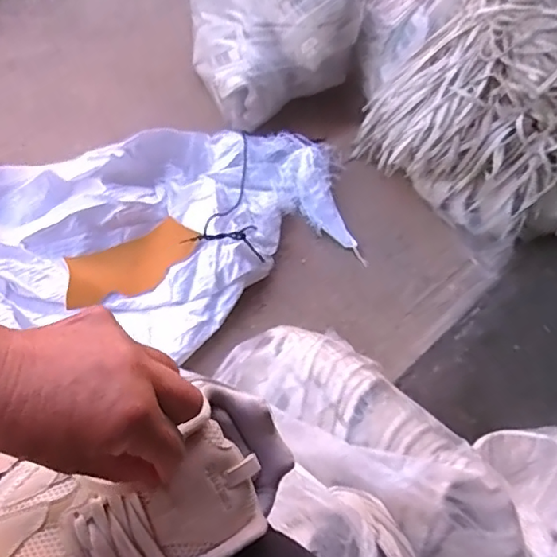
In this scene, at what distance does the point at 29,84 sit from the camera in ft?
3.899

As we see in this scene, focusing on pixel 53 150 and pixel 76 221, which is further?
pixel 53 150

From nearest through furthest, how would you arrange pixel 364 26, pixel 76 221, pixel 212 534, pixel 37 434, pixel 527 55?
pixel 37 434, pixel 212 534, pixel 76 221, pixel 527 55, pixel 364 26

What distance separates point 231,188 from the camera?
107.0 cm

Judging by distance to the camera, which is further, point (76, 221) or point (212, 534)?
point (76, 221)

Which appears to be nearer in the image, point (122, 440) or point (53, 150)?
point (122, 440)

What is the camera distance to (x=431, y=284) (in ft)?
3.611

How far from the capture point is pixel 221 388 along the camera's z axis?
1.267 ft

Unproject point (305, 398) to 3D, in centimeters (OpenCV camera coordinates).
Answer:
(2.8, 15.7, 75.4)

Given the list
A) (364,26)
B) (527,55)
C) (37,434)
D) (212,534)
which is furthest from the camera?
(364,26)

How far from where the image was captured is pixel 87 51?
127.4 cm

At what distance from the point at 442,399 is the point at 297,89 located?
2.129 ft

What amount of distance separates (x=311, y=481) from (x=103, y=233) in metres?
0.574

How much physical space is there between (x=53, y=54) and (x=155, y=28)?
242 mm

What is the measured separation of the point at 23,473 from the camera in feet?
1.099

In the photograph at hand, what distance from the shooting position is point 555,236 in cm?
121.3

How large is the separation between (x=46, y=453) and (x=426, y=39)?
1.128 meters

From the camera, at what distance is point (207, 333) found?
86.6 cm

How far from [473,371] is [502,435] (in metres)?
0.148

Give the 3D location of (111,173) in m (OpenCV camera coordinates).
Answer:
(-0.297, -0.184, 0.972)

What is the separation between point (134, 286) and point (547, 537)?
0.668 m

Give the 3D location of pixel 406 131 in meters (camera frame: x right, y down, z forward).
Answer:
(0.207, -0.256, 1.126)

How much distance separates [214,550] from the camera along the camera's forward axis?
0.325 m
